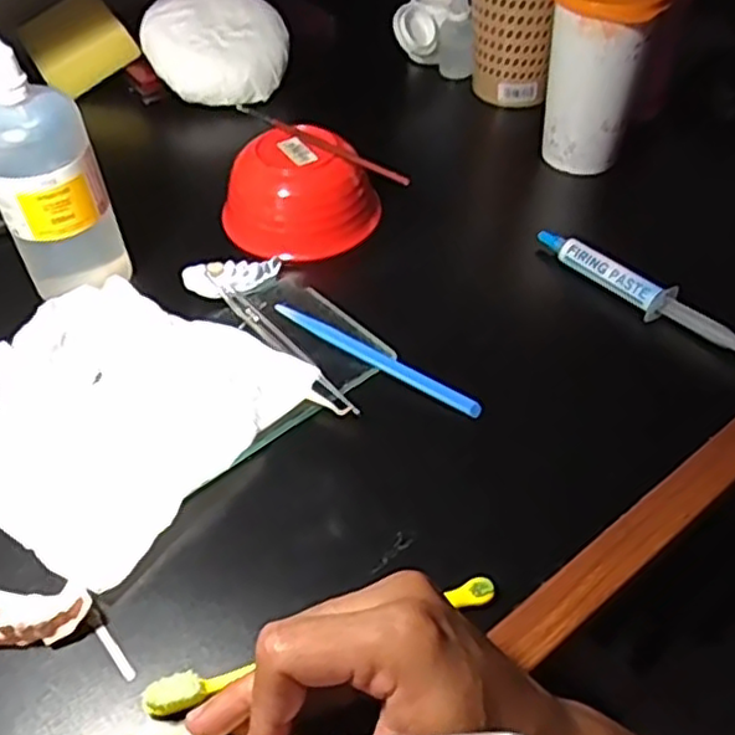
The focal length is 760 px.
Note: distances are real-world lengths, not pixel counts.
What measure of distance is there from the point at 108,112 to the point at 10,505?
410 mm

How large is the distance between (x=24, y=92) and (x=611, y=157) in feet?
1.26

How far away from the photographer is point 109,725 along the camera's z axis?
306mm

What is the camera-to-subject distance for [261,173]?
0.51 metres

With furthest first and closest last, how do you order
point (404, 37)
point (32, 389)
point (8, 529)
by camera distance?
point (404, 37) → point (32, 389) → point (8, 529)

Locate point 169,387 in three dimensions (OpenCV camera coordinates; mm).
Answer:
(-108, 12, 422)

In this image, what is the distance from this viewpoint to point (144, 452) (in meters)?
0.39

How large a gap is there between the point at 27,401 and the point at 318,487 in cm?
16.3

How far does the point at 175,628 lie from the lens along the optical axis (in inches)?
13.18

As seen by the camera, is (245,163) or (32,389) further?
(245,163)

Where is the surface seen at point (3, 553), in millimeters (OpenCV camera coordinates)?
(-172, 88, 361)

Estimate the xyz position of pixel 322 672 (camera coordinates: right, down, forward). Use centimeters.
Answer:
(-1.5, 9.8, 24.0)

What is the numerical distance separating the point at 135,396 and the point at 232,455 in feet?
0.23

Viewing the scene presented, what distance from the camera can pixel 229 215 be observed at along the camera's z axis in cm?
53.1

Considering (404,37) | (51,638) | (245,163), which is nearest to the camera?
(51,638)

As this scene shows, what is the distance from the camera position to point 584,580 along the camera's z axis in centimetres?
33.8

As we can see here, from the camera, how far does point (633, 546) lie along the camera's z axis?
0.35 meters

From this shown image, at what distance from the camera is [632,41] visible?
0.49m

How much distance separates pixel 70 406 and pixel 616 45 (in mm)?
396

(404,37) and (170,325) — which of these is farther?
(404,37)

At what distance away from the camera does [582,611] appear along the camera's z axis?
1.086ft

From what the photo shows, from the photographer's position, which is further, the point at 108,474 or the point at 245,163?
the point at 245,163

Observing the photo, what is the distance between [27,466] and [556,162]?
1.363 ft
